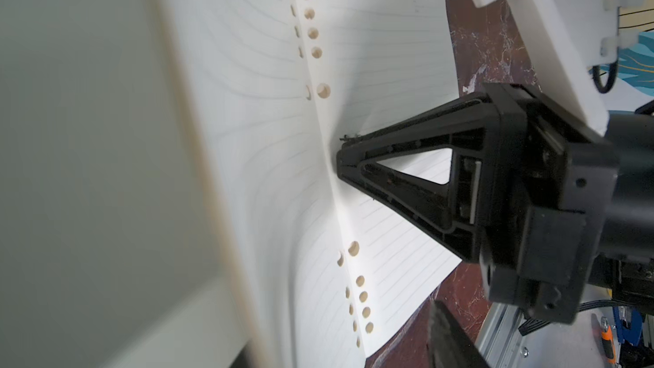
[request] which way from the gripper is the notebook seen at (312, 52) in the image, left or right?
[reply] left
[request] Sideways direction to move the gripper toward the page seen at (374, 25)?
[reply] right
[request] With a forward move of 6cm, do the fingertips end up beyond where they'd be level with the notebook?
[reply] nope
